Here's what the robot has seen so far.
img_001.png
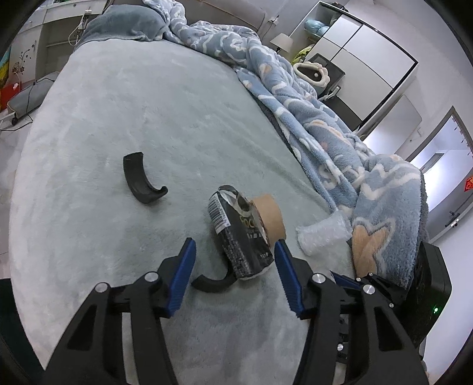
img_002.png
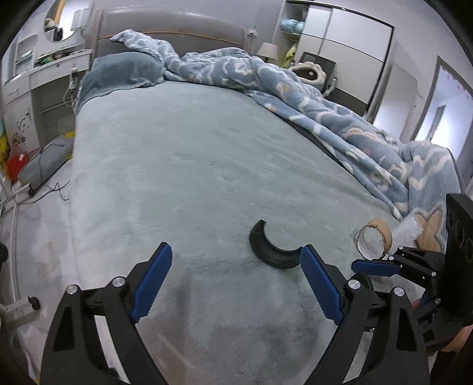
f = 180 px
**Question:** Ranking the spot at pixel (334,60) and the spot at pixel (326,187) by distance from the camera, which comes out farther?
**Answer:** The spot at pixel (334,60)

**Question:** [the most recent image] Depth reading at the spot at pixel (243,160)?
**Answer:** 27.3 centimetres

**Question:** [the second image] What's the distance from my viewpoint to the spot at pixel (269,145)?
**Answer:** 33.6 centimetres

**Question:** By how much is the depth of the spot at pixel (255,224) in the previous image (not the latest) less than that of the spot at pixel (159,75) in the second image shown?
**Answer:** 48.3 centimetres

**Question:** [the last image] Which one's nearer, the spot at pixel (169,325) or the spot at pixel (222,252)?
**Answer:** The spot at pixel (169,325)

